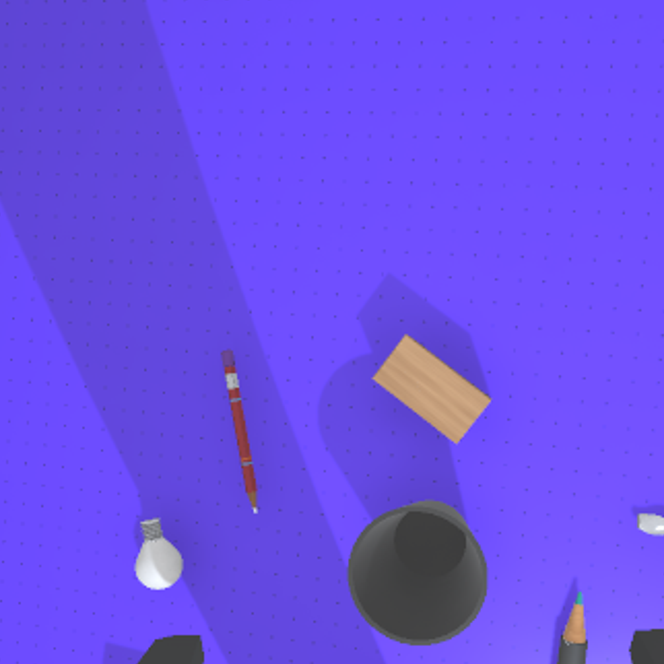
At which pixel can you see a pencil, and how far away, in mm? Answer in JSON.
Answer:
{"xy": [240, 425], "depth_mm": 487}

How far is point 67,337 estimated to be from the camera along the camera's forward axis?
0.528 meters

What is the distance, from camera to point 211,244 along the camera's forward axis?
50.9 cm

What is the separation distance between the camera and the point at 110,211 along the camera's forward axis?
1.730 ft

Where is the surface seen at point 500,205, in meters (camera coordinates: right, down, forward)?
(0.109, -0.081, 0.468)

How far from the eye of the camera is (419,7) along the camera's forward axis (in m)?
0.489

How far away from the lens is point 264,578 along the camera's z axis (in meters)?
0.483

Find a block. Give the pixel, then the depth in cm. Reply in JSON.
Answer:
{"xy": [432, 388], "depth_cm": 42.4}

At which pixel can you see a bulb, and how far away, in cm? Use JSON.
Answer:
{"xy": [157, 557], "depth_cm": 47.2}

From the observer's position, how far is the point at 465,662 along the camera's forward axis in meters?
0.449

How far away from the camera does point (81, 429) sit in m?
0.521

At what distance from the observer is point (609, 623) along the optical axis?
1.416 feet

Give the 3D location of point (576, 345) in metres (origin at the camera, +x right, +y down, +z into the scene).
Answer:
(0.157, 0.009, 0.450)

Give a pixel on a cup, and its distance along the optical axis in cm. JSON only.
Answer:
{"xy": [419, 574], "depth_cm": 45.6}
